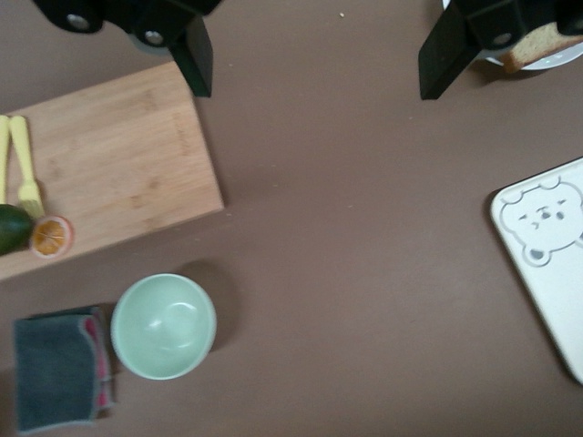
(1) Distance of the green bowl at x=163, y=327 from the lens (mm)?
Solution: 447 mm
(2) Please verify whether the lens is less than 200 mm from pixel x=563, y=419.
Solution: Nope
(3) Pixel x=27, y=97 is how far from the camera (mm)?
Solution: 528 mm
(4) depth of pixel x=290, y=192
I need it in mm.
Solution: 490 mm
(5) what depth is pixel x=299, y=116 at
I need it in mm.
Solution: 510 mm
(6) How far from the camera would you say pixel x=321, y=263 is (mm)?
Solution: 471 mm
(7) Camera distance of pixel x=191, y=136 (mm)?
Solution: 494 mm
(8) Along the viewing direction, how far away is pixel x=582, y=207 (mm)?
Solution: 470 mm
